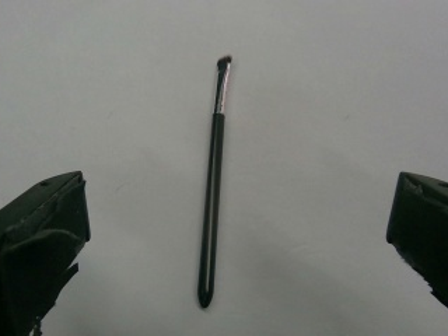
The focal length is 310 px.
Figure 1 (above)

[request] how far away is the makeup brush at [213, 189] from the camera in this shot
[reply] 161 mm.
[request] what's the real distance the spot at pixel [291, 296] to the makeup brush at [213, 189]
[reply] 63 mm.
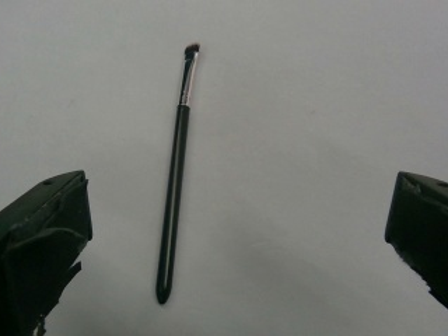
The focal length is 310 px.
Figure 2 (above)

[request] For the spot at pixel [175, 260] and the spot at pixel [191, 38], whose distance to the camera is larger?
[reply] The spot at pixel [191, 38].
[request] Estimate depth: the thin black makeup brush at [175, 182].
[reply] 163 mm.
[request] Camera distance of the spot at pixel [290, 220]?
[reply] 160 mm.
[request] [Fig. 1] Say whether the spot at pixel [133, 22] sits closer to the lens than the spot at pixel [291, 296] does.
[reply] No.
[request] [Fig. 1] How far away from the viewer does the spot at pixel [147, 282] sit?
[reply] 143 mm.
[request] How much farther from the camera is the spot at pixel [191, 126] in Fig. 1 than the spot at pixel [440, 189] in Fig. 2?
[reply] 101 mm.
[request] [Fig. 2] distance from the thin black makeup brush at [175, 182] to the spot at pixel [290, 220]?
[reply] 64 mm.
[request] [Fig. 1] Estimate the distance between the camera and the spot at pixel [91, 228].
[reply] 155 mm.
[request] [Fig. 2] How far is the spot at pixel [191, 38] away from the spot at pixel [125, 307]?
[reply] 166 mm.
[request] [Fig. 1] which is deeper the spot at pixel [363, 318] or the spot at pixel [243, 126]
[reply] The spot at pixel [243, 126].
